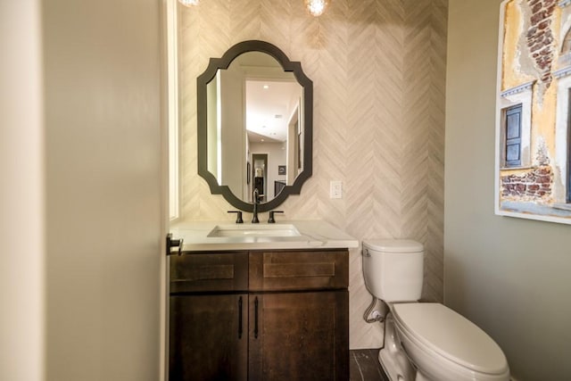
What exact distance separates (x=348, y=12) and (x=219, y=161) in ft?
4.49

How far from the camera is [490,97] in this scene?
135cm

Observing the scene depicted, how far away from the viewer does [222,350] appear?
3.36 feet

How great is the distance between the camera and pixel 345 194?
164 centimetres

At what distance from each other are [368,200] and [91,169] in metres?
1.58

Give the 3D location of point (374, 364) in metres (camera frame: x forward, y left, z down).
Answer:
(1.50, -0.58, 1.14)

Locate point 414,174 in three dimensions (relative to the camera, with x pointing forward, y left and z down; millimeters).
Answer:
(1672, -945, -118)

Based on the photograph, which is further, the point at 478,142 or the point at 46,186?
the point at 478,142

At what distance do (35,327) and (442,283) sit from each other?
2.10 m

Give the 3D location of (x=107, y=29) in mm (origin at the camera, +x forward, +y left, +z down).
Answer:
(444, 346, -312)

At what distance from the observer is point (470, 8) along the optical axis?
4.83 ft

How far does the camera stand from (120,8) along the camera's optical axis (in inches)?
19.7

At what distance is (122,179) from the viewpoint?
0.50 m

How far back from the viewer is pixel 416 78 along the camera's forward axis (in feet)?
5.43

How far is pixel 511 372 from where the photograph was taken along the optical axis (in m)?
1.24

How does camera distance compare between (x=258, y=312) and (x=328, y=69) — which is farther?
(x=328, y=69)

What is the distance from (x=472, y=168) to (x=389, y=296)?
3.21 ft

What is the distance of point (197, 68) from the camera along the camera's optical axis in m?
1.52

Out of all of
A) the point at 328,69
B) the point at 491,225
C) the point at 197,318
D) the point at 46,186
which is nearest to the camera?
the point at 46,186

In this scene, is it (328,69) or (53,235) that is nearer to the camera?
(53,235)

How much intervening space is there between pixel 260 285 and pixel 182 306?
0.35 meters

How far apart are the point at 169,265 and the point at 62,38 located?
0.83 m

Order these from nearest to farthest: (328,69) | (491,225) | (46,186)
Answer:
(46,186) < (491,225) < (328,69)
